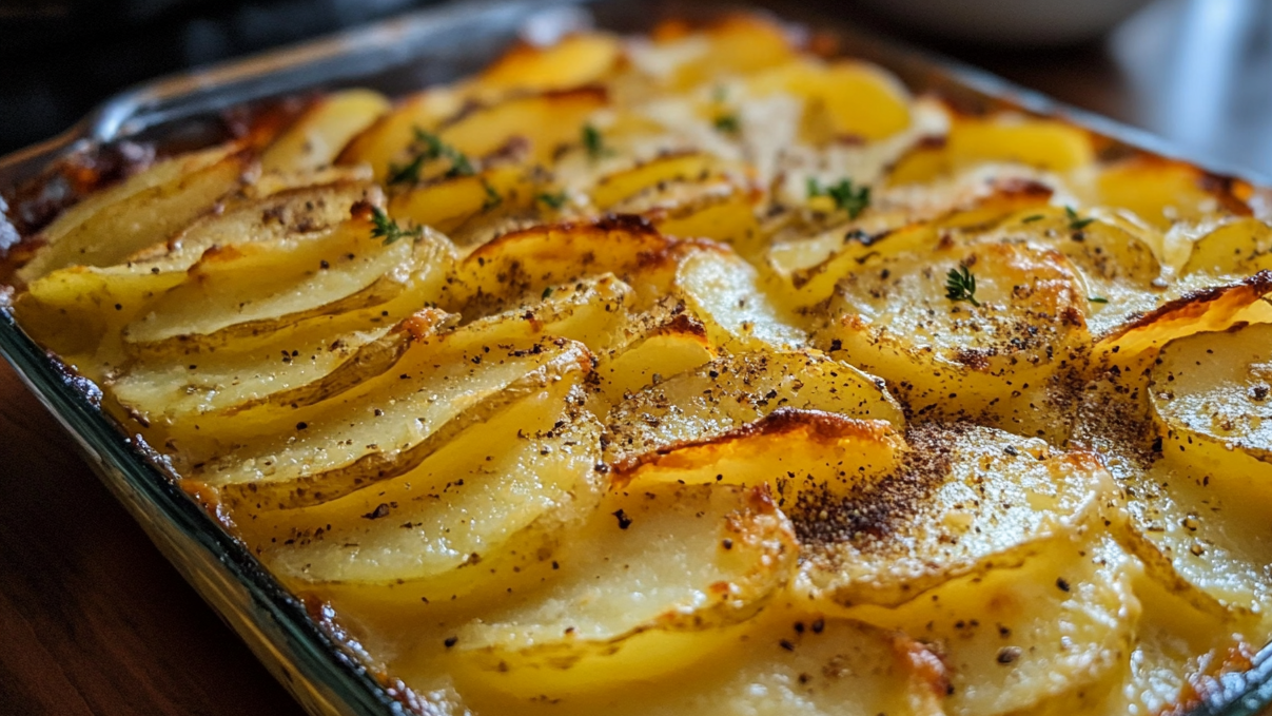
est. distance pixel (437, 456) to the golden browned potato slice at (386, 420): 1.4cm
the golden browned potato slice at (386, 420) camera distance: 27.3cm
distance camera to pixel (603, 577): 25.0cm
